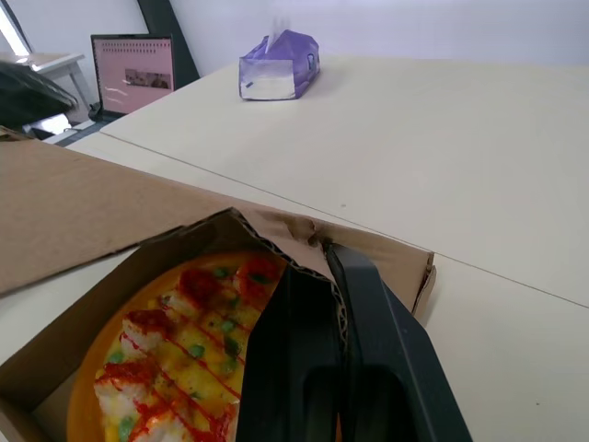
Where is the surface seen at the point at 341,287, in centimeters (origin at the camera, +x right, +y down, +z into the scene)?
(0.9, 1.2, 6.9)

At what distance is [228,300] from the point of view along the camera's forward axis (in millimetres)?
265

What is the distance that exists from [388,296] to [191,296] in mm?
226

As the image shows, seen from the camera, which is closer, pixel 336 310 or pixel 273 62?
pixel 336 310

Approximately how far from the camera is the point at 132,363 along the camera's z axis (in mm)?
233

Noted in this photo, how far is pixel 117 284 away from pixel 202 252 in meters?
0.069

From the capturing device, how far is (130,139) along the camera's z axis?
0.605m

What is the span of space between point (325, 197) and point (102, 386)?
0.790ft

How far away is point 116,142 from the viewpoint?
0.607m

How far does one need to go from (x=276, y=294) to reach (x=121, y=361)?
0.705ft

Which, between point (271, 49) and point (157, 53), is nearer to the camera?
point (271, 49)

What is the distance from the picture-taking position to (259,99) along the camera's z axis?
0.611 meters

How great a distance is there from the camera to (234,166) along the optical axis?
17.81 inches

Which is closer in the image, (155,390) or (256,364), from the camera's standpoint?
(256,364)

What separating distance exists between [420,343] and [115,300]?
276 mm

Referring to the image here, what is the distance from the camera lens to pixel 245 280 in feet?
0.888

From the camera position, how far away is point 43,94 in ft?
0.700

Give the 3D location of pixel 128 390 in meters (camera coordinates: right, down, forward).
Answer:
(-0.103, 0.104, 0.221)

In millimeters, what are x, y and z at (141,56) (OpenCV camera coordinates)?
(-424, -454, 986)

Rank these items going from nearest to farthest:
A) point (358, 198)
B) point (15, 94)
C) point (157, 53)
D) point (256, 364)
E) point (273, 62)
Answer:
point (256, 364), point (15, 94), point (358, 198), point (273, 62), point (157, 53)

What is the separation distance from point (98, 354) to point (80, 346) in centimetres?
2.9

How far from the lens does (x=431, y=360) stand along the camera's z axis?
62 mm

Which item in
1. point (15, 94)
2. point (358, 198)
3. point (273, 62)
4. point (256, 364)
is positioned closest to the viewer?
point (256, 364)
